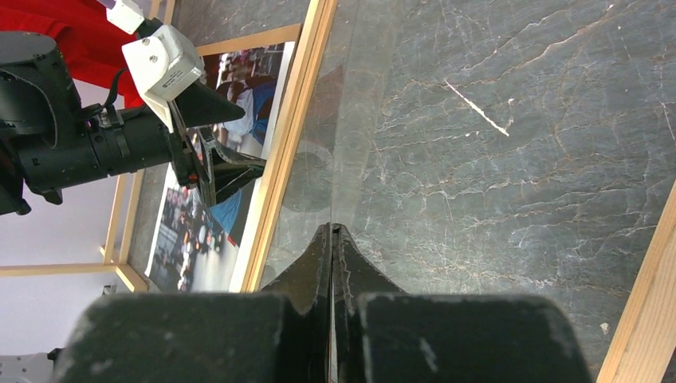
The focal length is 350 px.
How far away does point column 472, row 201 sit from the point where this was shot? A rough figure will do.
24 centimetres
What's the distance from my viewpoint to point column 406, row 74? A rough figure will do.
29 centimetres
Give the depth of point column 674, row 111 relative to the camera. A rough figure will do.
17 centimetres
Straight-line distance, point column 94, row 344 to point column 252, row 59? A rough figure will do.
47 centimetres
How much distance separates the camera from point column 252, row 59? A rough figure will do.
45 centimetres
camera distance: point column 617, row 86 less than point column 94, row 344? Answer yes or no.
no
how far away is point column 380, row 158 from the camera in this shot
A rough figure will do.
30 centimetres
